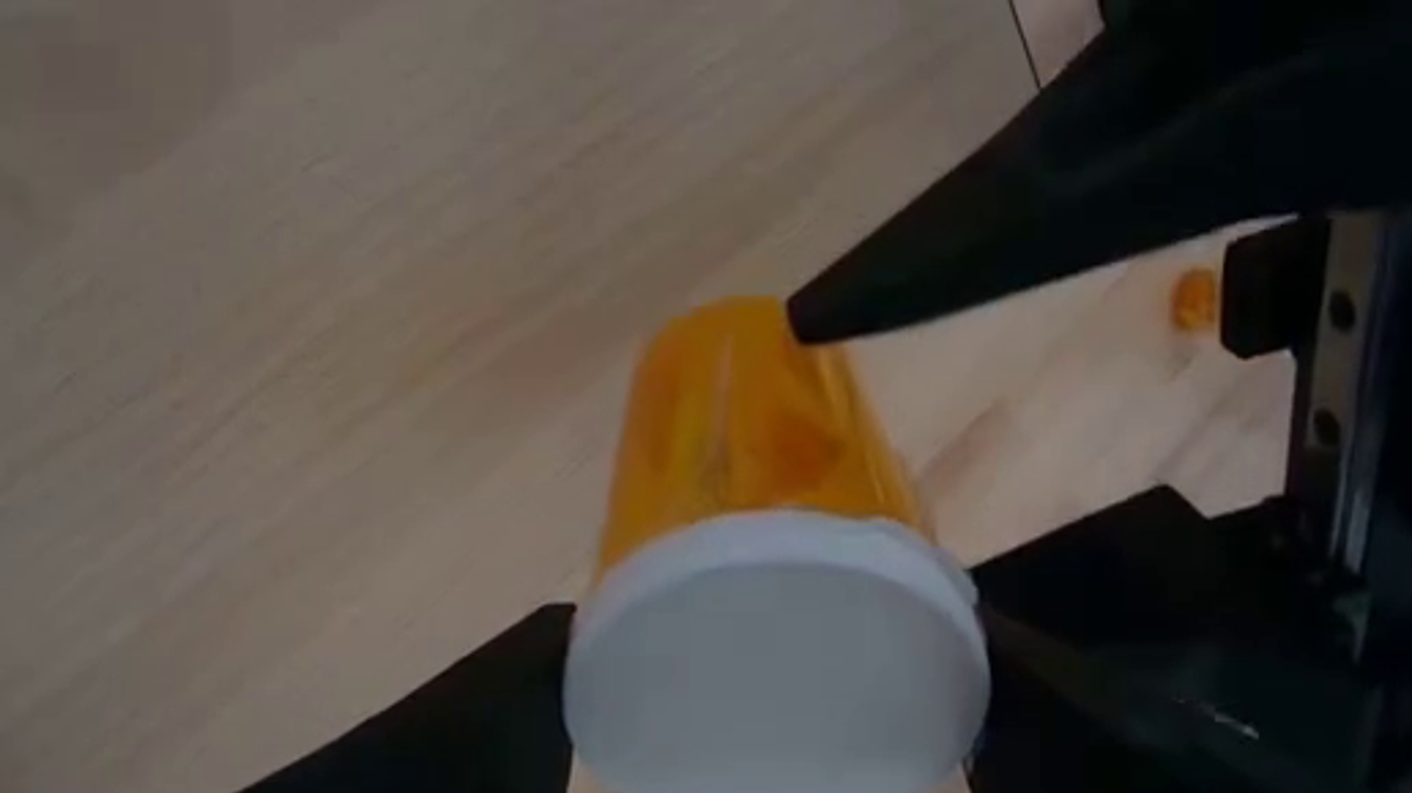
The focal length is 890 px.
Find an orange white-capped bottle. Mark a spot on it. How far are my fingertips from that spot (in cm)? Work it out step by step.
Where the fingertips would meet: at (777, 655), depth ≈ 11.0 cm
Orange white-capped bottle: at (778, 687), depth ≈ 8.9 cm
Forward = object depth - fingertip depth = 8.9 - 11.0 = -2.1 cm
Right of the fingertips ≈ -0.2 cm
Down from the fingertips ≈ 0.0 cm
Straight-line distance = √(forward² + right² + down²) = √((-2.1)² + (-0.2)² + 0.0²) = 2.1 cm
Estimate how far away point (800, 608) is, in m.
0.08
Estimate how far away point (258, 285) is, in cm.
16.3
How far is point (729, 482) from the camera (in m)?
0.09
